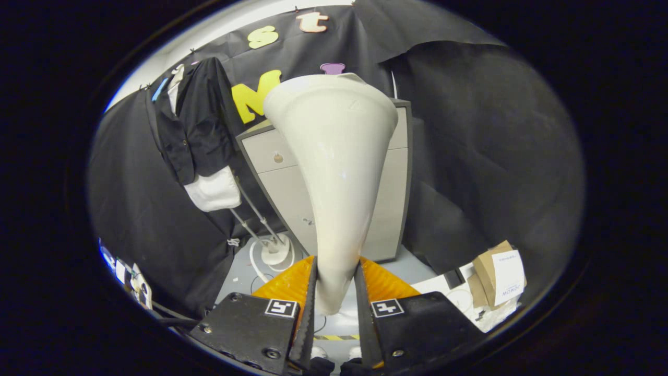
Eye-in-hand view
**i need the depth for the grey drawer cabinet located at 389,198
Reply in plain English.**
I'd estimate 0.598 m.

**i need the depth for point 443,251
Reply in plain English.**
I'd estimate 0.748 m.

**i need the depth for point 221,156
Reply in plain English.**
I'd estimate 0.487 m.

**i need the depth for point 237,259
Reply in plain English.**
I'd estimate 1.309 m.

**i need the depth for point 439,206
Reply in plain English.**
I'd estimate 0.736 m.

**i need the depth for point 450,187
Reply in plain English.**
I'd estimate 0.628 m.

